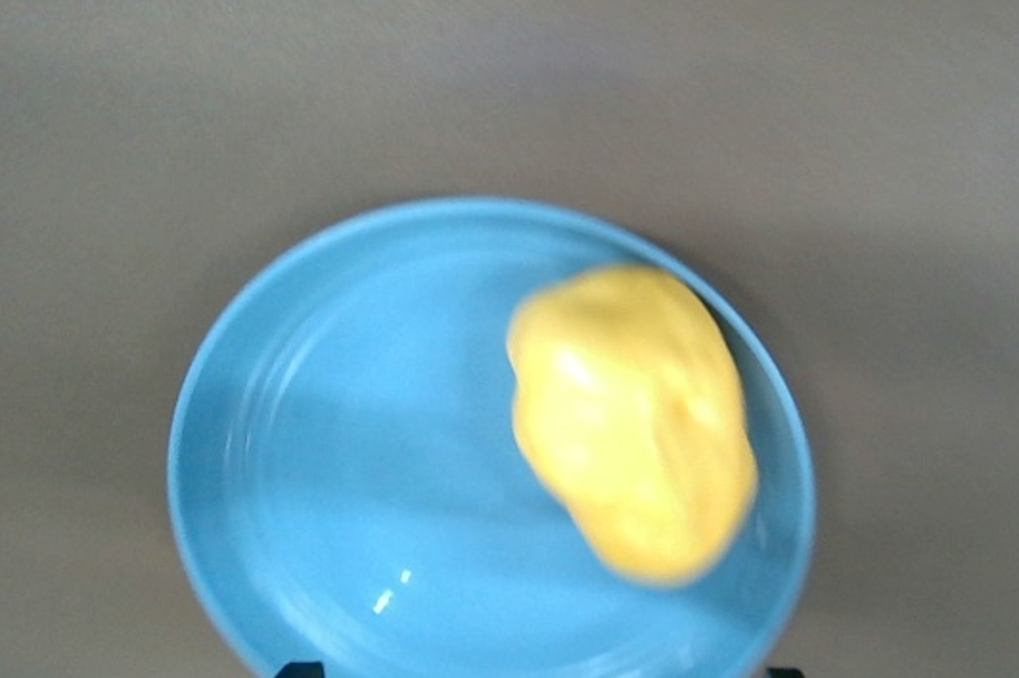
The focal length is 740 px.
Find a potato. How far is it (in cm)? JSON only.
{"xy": [629, 420], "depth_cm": 18.2}
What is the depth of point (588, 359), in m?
0.180
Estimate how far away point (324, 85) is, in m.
0.209
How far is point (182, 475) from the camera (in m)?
0.228
